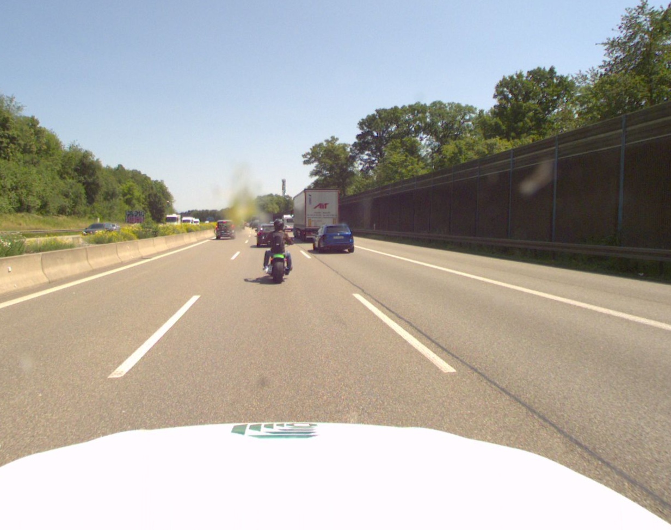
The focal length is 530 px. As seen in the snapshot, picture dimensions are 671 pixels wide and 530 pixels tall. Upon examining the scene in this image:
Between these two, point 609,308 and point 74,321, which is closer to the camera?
point 74,321

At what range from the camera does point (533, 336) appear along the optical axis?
741cm

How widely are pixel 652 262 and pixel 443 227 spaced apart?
20.0m

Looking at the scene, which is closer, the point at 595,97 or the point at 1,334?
the point at 1,334

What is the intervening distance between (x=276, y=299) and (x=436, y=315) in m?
3.31

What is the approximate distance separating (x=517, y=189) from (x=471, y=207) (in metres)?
5.66

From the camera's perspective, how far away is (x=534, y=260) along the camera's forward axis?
20.5m

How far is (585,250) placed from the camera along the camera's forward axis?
18.4m

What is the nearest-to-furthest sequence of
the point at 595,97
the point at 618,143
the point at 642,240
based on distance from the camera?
the point at 642,240 → the point at 618,143 → the point at 595,97

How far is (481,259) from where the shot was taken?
837 inches

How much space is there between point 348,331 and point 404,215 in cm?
3848

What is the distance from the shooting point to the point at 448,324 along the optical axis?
8.30 metres

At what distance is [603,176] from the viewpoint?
1958 centimetres

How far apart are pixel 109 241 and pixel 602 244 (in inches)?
745

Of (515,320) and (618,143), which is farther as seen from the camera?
(618,143)

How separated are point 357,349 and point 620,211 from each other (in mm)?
15477

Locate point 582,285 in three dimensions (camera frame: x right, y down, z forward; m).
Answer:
(5.53, 0.40, 13.06)

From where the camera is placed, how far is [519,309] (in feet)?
31.6

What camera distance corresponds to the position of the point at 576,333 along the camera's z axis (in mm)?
7598

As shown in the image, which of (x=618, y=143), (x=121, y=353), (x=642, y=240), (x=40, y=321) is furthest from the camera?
(x=618, y=143)

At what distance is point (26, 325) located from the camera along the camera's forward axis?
7750 millimetres

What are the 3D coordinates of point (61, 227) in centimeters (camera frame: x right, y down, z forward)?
(-3848, -515, 6917)

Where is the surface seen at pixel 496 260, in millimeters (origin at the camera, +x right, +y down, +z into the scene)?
(5916, -246, 21055)
